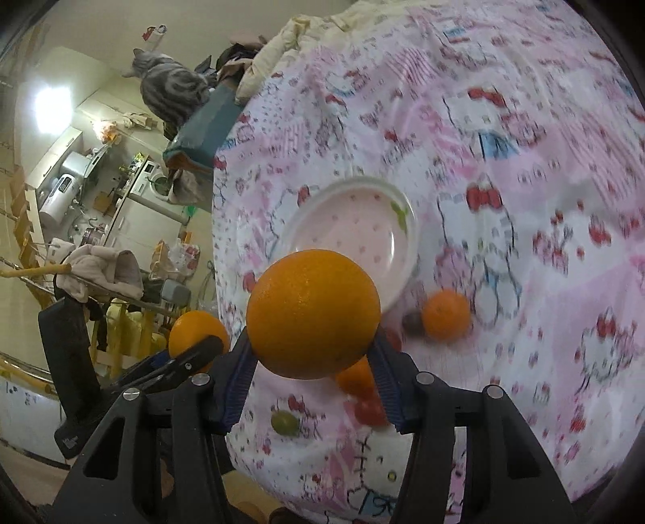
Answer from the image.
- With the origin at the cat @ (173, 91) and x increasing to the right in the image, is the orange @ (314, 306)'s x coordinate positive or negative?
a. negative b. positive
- b.
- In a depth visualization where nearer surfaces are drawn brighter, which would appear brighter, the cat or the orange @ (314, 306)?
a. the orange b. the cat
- a.
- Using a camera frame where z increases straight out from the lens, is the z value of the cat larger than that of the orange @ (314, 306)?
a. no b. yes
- b.
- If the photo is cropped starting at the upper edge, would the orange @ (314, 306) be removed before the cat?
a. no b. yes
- a.
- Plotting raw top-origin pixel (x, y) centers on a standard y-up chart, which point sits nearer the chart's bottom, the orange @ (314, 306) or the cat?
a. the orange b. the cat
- b.
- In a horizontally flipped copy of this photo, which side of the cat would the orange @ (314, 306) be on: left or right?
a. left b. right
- a.
